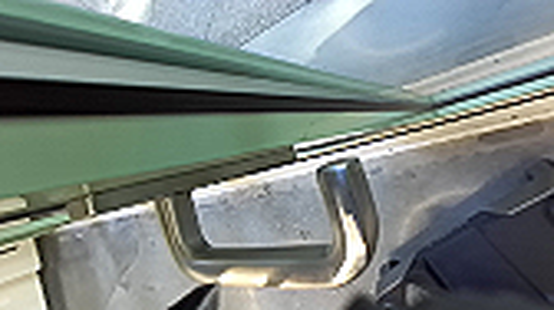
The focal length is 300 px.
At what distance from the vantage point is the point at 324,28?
1242mm

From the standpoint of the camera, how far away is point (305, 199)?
4.619 ft

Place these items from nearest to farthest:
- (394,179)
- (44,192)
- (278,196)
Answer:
(44,192)
(394,179)
(278,196)

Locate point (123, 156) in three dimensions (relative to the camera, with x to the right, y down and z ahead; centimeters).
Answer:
(-7.2, 0.1, 14.0)

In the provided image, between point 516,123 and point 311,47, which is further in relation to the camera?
point 311,47

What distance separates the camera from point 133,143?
0.134 meters

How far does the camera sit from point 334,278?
14.9cm

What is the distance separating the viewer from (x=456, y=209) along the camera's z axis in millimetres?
1024

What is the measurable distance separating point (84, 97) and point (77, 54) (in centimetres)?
2.1

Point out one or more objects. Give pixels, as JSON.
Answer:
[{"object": "handle", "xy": [361, 242]}]

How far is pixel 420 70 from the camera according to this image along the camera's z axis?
1050 mm

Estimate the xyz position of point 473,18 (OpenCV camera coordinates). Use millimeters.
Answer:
(627, -437, 948)

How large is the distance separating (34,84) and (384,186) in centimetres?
119.7

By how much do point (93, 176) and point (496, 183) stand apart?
1133 mm

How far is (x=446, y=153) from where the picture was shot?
1025 mm

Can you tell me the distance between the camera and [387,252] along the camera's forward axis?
46.68 inches

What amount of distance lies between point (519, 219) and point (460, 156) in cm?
29.7

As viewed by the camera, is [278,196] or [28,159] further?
[278,196]
